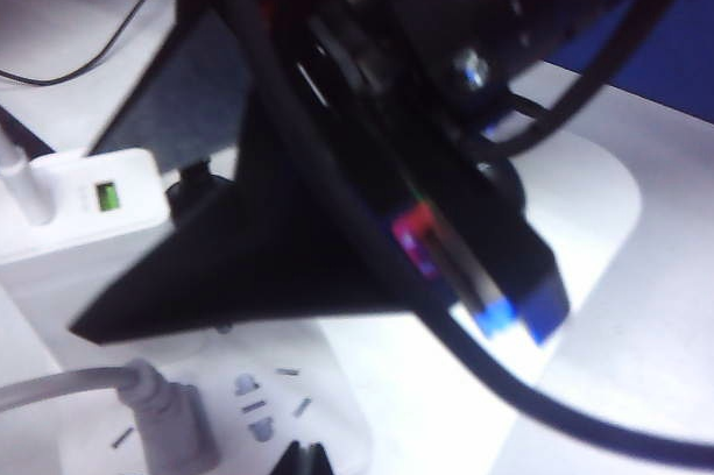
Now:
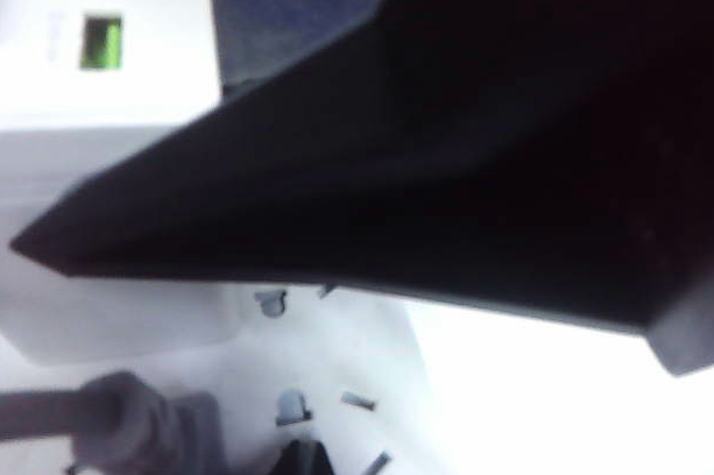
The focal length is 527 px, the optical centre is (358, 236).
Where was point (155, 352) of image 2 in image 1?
[154, 362]
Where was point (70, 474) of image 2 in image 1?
[114, 445]
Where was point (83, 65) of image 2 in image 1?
[101, 212]
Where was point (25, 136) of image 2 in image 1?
[83, 247]
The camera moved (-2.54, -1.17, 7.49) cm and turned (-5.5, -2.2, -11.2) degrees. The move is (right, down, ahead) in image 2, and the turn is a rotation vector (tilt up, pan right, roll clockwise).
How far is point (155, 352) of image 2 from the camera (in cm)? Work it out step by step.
Same point in image 1: (154, 362)
Lens distortion: small
Without the rotation = (154, 362) rotated by (5.5, 2.2, 11.2) degrees = (165, 270)
Disparity in y = 270 - 352 = -82 px
Pixels from centre = 270 - 236 = 34 px
Depth = (focal length * move down - pixels from centre * move ahead) / disparity = (527 * (-1.17) - 34 * 7.49) / (-82) = (-616.59 - 254.66) / (-82) = -871.25 / (-82) = 10.6 cm
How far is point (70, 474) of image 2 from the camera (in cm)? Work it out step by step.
Same point in image 1: (114, 445)
Lens distortion: small
Without the rotation = (114, 445) rotated by (5.5, 2.2, 11.2) degrees = (115, 339)
Disparity in y = 339 - 474 = -135 px
Pixels from centre = 339 - 236 = 103 px
Depth = (focal length * move down - pixels from centre * move ahead) / disparity = (527 * (-1.17) - 103 * 7.49) / (-135) = (-616.59 - 771.47) / (-135) = -1388.06 / (-135) = 10.3 cm
